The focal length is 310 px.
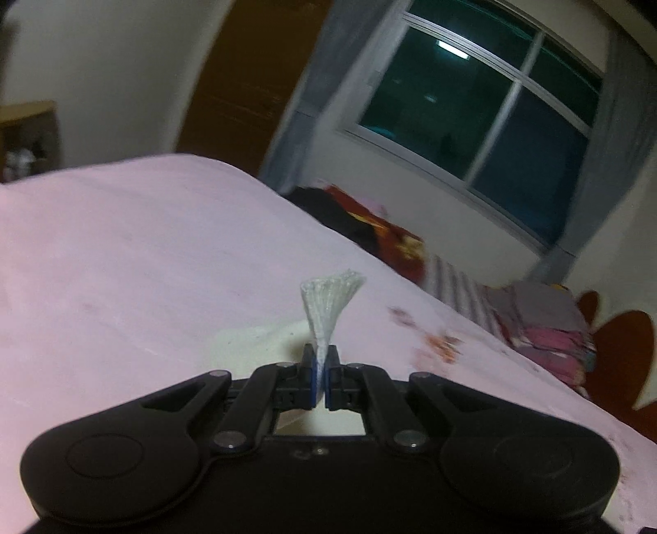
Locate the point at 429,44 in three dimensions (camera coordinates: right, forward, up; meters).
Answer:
(0.671, 1.403, 1.463)

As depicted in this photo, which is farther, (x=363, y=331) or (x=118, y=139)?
(x=118, y=139)

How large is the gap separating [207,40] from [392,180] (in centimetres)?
174.5

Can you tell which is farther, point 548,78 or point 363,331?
point 548,78

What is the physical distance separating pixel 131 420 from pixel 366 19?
199.9cm

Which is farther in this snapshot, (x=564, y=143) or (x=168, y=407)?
(x=564, y=143)

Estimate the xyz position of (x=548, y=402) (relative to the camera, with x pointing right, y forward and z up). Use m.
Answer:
(0.403, 0.401, -0.219)

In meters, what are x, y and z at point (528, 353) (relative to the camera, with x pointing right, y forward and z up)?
(0.946, 1.145, -0.341)

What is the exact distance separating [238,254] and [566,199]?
82.44 inches

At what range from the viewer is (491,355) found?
1.448ft

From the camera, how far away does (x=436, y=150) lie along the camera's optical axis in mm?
1680

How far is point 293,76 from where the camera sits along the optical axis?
5.348 ft

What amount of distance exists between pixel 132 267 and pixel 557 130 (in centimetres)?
220.9

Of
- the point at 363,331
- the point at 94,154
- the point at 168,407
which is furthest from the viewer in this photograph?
the point at 94,154

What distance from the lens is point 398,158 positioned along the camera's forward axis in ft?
5.676

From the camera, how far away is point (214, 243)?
345 millimetres

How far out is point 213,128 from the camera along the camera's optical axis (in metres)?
1.921

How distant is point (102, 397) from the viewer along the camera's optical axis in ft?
0.490

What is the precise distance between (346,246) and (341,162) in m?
1.464

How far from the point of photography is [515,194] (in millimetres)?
1605

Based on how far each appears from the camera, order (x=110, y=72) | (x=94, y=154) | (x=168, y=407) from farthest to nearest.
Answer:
(x=94, y=154) > (x=110, y=72) > (x=168, y=407)

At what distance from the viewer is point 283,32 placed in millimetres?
1515
